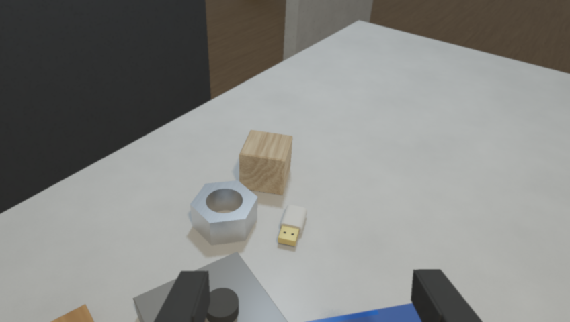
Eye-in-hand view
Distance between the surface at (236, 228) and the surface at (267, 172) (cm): 5.3
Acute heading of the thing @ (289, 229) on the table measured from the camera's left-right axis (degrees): 77
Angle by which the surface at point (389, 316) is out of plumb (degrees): 90
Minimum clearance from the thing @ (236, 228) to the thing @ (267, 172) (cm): 1.4
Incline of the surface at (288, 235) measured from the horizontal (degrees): 0
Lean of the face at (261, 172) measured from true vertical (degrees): 0
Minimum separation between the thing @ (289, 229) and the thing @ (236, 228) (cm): 1.8
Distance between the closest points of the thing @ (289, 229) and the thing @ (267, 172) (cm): 1.8
